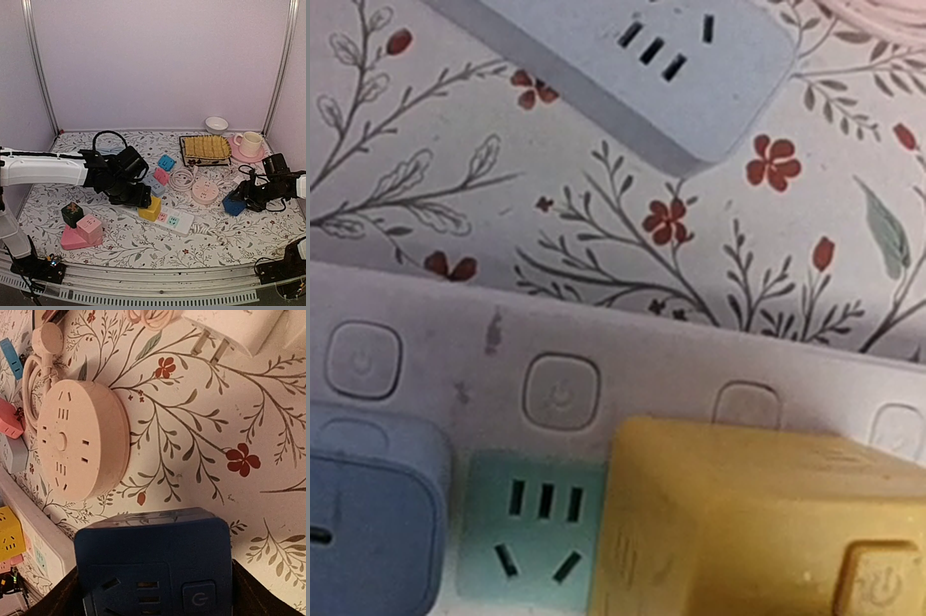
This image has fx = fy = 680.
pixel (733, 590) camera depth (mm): 84
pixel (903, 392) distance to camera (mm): 157
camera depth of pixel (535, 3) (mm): 144
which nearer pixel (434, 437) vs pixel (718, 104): pixel (434, 437)
